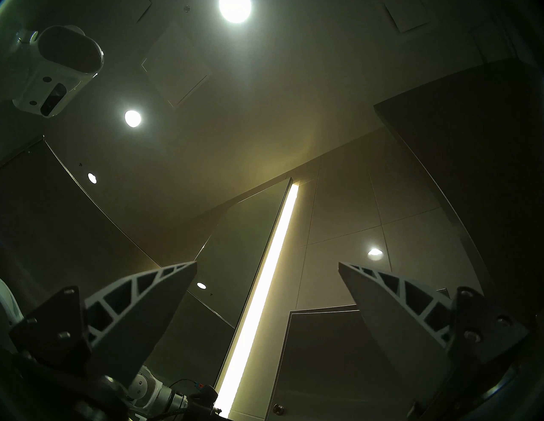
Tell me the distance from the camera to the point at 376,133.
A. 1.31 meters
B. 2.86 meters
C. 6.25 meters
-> A
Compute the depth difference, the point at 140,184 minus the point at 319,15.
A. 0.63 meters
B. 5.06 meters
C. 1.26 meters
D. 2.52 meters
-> C
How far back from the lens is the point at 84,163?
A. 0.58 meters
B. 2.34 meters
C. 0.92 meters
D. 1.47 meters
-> B
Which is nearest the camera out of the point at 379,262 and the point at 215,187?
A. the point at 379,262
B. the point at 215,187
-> A
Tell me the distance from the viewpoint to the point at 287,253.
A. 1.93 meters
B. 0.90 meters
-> B
